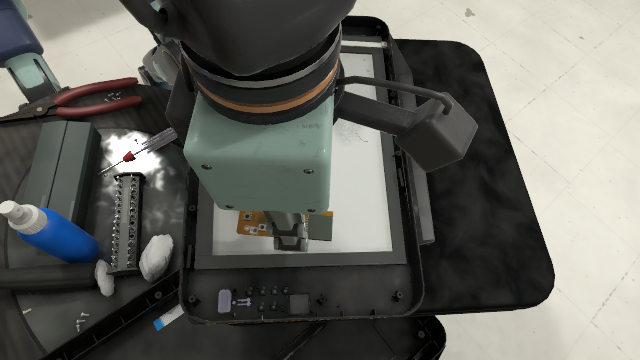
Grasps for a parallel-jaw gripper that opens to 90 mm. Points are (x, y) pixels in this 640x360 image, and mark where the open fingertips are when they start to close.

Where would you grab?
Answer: [[137, 140], [138, 170]]

